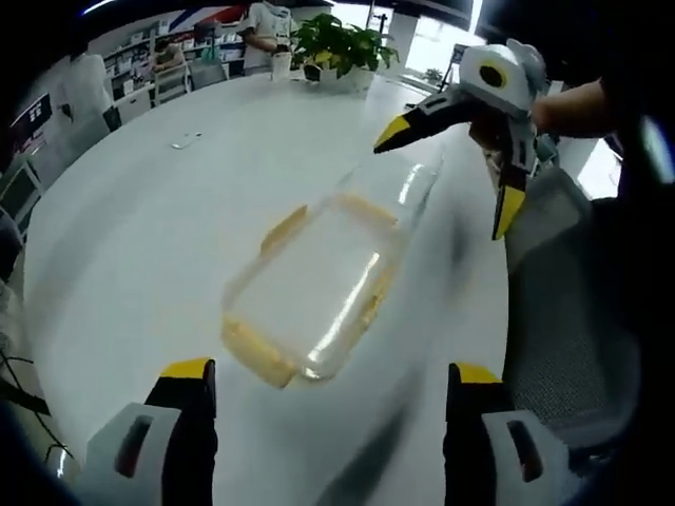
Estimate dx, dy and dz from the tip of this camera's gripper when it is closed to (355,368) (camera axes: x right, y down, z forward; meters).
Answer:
(0.019, 0.032, 0.033)

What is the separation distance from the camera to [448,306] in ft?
0.660

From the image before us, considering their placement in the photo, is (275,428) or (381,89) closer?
(275,428)

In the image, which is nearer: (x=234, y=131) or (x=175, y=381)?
(x=175, y=381)

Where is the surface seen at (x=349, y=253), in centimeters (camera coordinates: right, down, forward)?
(1.5, -0.8, 21.9)

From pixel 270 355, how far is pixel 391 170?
0.313 m

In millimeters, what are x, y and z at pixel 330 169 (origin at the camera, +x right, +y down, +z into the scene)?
(-5, -132, 303)

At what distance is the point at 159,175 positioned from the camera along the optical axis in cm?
25.7

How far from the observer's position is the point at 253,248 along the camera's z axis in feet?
0.677

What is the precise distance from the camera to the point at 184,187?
0.245 m

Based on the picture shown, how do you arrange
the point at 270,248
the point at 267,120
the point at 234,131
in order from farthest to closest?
the point at 267,120 > the point at 234,131 > the point at 270,248

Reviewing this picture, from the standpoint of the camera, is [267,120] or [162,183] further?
[267,120]

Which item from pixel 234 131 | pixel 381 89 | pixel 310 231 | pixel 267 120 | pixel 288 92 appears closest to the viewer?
pixel 310 231

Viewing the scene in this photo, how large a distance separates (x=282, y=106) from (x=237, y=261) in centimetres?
48.2

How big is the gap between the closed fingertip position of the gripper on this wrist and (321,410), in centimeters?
5.8

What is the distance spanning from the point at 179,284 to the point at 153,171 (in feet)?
0.839

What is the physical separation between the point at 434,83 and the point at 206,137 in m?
4.303

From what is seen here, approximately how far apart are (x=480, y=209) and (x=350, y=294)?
0.298 metres

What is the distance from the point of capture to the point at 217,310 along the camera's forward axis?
165 mm

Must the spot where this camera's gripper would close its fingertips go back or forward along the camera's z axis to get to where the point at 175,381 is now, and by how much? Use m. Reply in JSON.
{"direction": "back", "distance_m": 0.059}

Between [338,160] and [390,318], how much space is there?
249mm

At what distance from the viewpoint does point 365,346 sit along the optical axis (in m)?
0.169

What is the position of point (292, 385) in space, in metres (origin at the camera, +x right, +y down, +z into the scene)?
(-0.030, 0.090, 0.143)

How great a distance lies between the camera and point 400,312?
0.190 metres

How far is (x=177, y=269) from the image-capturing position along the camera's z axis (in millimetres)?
179

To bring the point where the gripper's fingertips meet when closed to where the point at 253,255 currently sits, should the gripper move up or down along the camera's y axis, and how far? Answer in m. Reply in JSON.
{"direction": "up", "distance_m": 0.056}

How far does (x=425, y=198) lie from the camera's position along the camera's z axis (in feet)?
0.982
